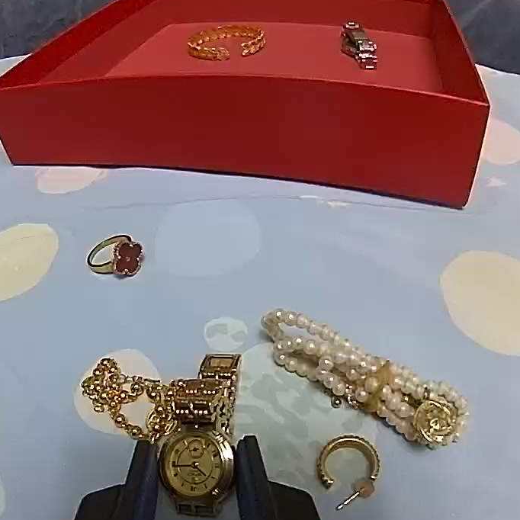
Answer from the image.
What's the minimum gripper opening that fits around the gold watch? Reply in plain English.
About 17 mm.

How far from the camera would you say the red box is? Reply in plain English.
The camera is 185 mm from the red box.

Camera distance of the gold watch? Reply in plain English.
Looks like 123 mm.

